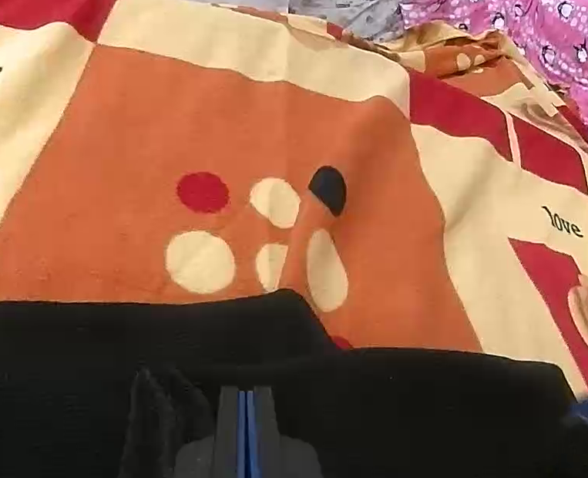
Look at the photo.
- Is the distance from the camera to pixel column 56, row 382 greater than the distance to pixel column 121, row 299? Answer in JSON.
- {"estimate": false}
- How far back from the lens is pixel column 339, row 102? Measure in cm. Answer in JSON.
- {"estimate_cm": 32.6}
- Does this frame include the orange patterned blanket? Answer in JSON.
- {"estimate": true}
